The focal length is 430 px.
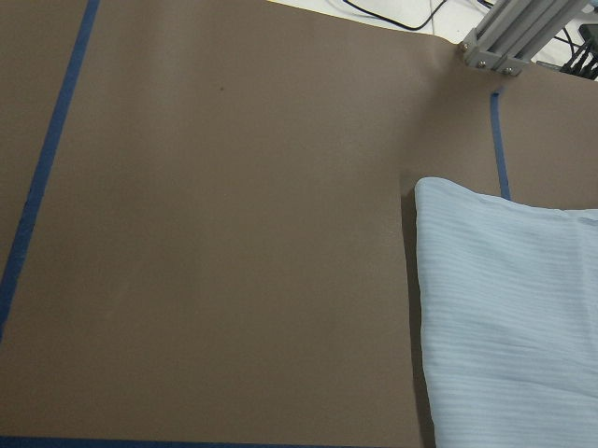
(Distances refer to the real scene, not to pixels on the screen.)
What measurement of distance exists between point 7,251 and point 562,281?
0.449 meters

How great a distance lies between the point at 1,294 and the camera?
0.282 meters

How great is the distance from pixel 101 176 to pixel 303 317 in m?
0.185

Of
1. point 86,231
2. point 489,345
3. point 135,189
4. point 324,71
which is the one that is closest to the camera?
point 86,231

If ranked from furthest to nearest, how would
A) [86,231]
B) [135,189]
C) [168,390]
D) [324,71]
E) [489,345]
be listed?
1. [324,71]
2. [489,345]
3. [135,189]
4. [86,231]
5. [168,390]

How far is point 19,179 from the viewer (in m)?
0.311

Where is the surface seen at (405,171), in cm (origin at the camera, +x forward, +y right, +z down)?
(39.7, 9.7, -5.1)

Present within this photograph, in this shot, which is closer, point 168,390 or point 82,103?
point 168,390

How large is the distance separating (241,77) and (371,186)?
0.499 ft

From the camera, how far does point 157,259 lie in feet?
1.031

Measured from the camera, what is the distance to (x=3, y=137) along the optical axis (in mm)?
319

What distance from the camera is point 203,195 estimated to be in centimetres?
34.1

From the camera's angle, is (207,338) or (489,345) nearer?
(207,338)

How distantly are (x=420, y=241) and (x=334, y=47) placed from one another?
0.211 meters

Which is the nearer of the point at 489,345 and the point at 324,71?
the point at 489,345

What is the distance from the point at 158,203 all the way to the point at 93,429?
0.158 m

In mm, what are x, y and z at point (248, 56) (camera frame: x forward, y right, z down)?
(400, -47, -157)

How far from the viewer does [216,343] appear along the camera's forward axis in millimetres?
303

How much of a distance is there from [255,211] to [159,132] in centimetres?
10.1

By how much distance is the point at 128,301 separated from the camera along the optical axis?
29.9 centimetres

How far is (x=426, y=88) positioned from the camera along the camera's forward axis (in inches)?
17.31

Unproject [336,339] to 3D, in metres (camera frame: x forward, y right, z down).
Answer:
(0.325, 0.028, 0.084)

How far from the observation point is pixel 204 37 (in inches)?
15.60
